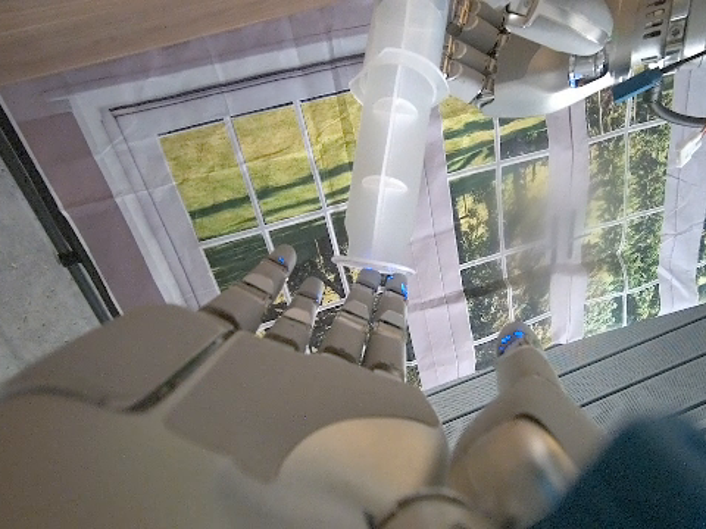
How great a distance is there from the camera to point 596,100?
675 millimetres

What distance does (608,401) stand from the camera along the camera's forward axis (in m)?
1.466

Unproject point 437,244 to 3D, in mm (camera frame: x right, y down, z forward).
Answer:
(196, -42, 740)

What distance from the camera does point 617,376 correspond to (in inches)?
60.95

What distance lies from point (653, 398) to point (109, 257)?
209.5cm

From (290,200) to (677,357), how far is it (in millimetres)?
2059

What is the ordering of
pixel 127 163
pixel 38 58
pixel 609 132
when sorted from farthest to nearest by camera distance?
pixel 609 132, pixel 127 163, pixel 38 58

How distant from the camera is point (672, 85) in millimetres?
674

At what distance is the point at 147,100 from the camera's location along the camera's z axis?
2.036 ft

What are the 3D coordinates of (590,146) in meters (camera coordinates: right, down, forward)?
(0.539, -0.248, 0.705)

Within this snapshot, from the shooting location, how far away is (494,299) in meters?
0.787

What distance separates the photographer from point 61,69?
0.583 meters

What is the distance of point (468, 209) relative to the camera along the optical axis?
0.724m

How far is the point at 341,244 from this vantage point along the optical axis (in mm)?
731

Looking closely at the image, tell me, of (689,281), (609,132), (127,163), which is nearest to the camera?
(127,163)

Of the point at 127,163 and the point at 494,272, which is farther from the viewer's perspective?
the point at 494,272

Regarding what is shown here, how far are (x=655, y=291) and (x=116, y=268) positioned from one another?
1314 mm

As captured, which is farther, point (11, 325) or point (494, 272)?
point (494, 272)

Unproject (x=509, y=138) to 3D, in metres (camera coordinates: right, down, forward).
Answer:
(0.336, -0.247, 0.681)

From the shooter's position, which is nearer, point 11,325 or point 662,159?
point 11,325

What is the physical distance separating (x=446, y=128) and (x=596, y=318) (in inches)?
25.25

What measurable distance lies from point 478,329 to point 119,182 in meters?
0.812

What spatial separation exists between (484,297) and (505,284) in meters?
0.061
